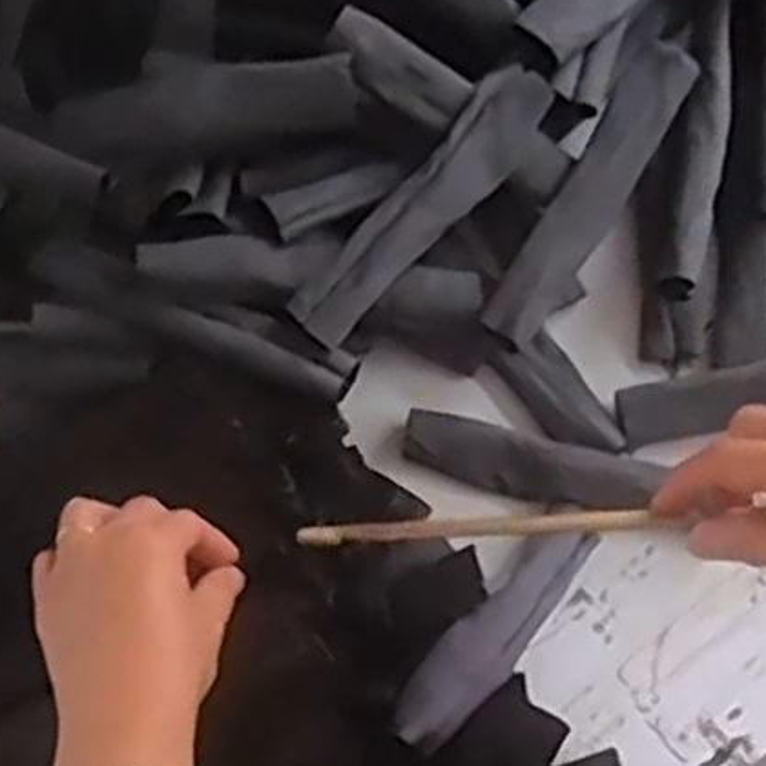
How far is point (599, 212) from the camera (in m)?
0.645
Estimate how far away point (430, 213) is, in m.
0.623
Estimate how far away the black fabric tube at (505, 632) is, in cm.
60.2
